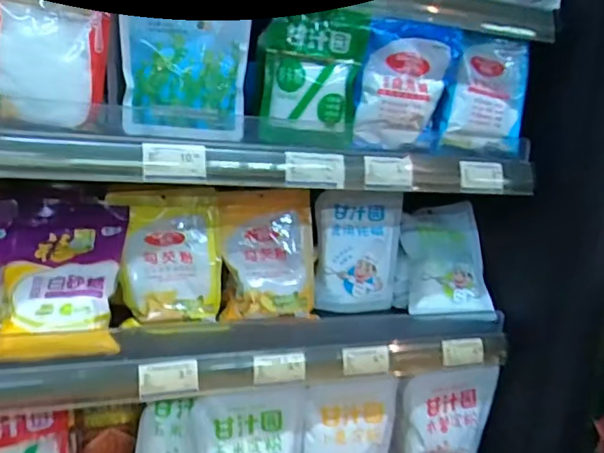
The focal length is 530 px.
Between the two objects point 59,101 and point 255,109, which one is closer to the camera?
point 59,101

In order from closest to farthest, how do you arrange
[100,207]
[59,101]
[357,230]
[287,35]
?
1. [59,101]
2. [287,35]
3. [100,207]
4. [357,230]

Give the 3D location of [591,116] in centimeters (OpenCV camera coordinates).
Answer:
(37.2, -14.2, 68.1)

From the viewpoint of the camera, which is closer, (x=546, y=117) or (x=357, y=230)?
(x=546, y=117)

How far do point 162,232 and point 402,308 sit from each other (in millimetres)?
391

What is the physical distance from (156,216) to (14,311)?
0.212 meters

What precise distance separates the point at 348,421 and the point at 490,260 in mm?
341

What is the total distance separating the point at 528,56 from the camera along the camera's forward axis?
75.3 centimetres

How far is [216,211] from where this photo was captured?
75.2cm

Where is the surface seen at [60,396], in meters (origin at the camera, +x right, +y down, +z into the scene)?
(-0.341, 0.240, 0.748)

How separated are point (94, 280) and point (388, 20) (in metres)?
0.469

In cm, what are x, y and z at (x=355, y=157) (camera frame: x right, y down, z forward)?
(6.7, -8.6, 66.3)

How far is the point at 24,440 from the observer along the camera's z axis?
0.718 metres

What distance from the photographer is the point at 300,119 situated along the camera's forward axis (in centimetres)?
63.8

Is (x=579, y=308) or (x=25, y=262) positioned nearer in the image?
(x=25, y=262)

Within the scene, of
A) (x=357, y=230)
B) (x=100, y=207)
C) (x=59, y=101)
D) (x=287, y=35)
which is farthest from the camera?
(x=357, y=230)

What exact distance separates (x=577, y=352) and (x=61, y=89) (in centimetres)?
73.5

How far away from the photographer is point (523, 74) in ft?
2.430

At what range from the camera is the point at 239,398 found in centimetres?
70.1

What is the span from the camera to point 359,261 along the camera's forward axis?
2.703ft

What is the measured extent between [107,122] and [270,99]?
195mm

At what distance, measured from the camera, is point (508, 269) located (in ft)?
2.678

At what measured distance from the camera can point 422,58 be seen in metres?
0.652
